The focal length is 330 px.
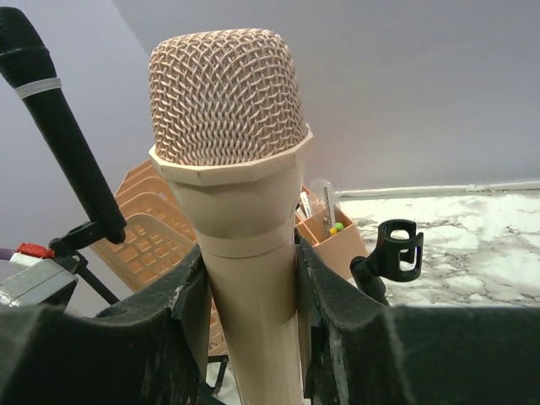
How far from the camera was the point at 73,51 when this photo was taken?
70.6 cm

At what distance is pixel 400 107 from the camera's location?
0.57 metres

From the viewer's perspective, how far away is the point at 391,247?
0.932 ft

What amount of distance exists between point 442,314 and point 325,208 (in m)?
0.52

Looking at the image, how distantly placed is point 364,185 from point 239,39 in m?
0.68

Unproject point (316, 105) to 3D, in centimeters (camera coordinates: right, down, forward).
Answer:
(8.8, -19.8, 66.1)

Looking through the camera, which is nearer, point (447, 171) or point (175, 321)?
point (175, 321)

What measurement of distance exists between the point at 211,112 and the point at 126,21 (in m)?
0.90

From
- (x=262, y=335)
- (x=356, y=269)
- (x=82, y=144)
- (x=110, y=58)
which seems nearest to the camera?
(x=262, y=335)

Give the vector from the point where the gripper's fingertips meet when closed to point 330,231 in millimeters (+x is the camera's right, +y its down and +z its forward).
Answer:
(93, 21, 352)

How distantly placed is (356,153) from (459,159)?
192 millimetres

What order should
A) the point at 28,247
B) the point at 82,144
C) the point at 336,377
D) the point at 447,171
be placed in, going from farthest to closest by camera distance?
1. the point at 447,171
2. the point at 82,144
3. the point at 28,247
4. the point at 336,377

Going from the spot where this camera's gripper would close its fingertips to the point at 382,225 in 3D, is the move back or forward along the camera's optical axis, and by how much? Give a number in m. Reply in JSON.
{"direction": "forward", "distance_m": 0.154}

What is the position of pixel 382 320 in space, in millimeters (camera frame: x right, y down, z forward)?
(13, 13, 38)

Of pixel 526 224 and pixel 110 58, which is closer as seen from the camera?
pixel 526 224

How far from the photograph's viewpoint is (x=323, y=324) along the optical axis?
0.07 m

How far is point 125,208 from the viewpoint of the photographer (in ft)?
1.60

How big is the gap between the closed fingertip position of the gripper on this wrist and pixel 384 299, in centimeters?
22.1

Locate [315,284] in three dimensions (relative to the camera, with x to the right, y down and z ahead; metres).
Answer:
(0.012, 0.022, 0.092)

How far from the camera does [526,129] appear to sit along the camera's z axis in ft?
1.59

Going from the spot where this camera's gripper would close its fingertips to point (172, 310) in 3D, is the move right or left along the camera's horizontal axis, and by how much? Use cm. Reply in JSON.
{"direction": "left", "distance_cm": 1.7}

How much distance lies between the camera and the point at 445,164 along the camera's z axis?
593 millimetres

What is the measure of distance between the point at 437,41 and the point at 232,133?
0.51 m

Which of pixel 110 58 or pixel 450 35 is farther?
pixel 110 58

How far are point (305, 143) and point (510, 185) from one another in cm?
58.4

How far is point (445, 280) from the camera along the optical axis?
1.467 ft

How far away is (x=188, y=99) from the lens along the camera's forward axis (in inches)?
3.23
